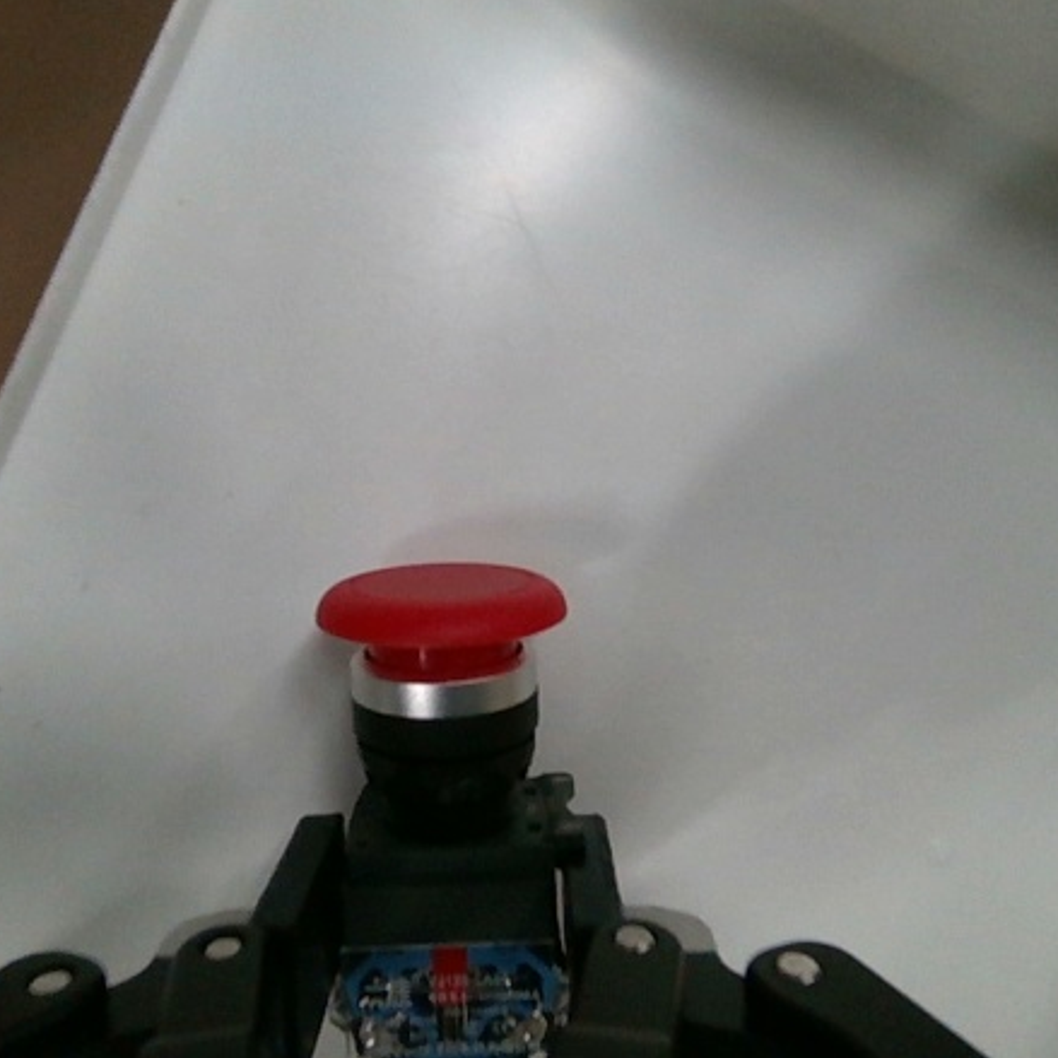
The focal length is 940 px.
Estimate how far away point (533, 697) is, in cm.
14.9
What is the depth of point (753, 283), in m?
0.168
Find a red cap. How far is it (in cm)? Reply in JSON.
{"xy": [435, 622], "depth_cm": 13.8}
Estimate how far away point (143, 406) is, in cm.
16.4
